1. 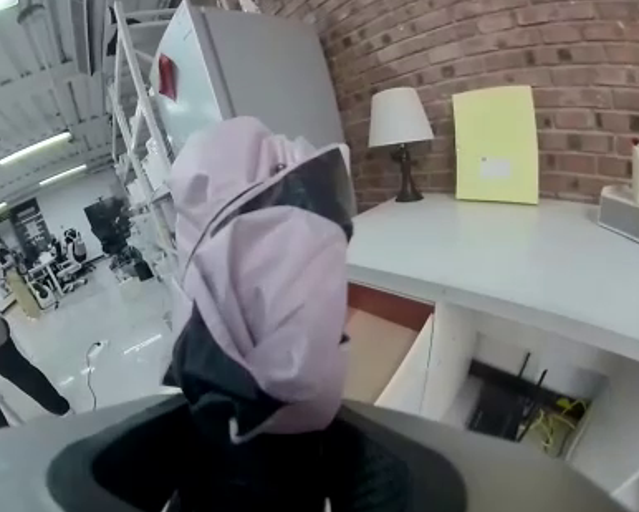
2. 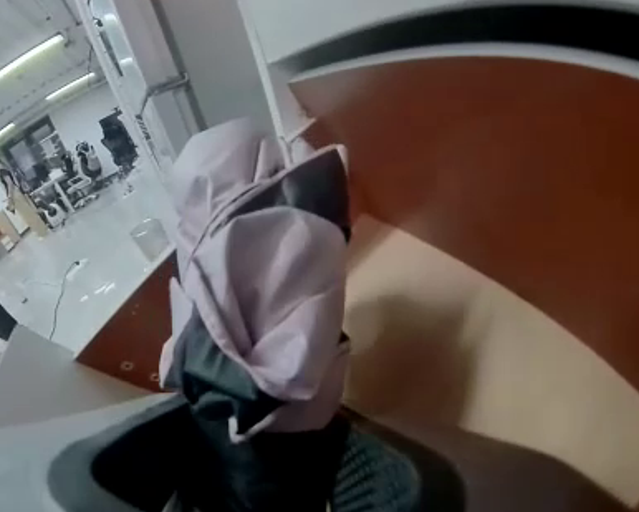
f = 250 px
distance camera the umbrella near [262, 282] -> 6.9 cm.
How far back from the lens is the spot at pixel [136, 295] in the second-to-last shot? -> 236.7 cm.
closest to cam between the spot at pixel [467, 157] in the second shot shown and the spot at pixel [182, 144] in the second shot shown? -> The spot at pixel [467, 157] in the second shot shown.
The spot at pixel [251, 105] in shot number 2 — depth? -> 31.9 cm.
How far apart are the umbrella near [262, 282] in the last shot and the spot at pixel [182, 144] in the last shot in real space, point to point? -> 31.0 cm.
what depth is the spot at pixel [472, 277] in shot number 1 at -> 39.2 cm.
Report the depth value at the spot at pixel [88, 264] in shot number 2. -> 134.9 cm.
